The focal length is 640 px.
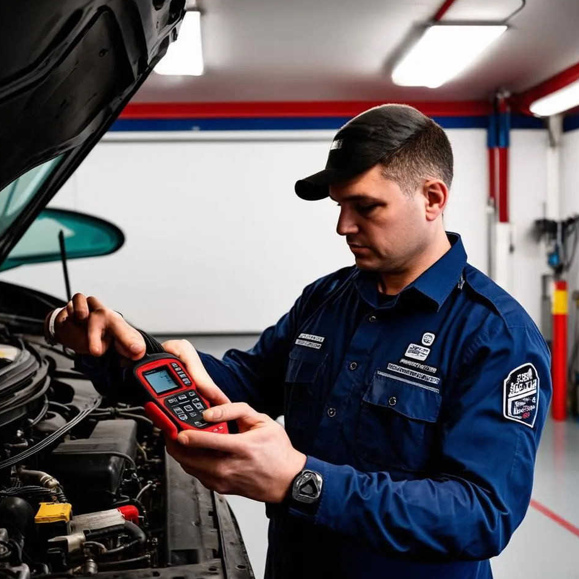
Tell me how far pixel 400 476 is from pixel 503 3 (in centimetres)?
326

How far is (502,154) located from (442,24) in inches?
102

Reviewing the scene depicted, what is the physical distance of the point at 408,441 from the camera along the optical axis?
4.16 ft

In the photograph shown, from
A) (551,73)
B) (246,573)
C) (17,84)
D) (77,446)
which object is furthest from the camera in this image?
(551,73)

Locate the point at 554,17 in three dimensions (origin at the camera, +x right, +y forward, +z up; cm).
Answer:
(167, 400, 171)

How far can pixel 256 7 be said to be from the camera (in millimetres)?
3733

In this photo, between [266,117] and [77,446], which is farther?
[266,117]

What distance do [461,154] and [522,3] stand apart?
2821 mm

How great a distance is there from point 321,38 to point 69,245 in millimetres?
2338

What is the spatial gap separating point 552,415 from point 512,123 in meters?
2.81

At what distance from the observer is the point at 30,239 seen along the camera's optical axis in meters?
3.11

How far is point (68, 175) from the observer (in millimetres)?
1938

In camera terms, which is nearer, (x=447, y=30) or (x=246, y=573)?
(x=246, y=573)

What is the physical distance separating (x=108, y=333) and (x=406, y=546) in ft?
2.37

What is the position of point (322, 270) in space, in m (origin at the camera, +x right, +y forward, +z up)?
(0.33, 6.21, 0.18)

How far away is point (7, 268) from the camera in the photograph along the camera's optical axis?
3145mm

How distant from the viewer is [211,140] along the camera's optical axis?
611cm

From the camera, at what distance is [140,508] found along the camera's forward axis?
1.60 metres

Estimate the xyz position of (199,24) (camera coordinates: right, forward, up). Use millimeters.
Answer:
(-532, 3764, 1566)

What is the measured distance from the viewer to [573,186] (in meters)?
5.98

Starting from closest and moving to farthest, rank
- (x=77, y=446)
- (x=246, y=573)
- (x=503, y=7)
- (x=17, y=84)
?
(x=17, y=84), (x=246, y=573), (x=77, y=446), (x=503, y=7)

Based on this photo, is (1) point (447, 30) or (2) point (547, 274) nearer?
(1) point (447, 30)

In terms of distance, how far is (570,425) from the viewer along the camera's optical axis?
5.67 meters
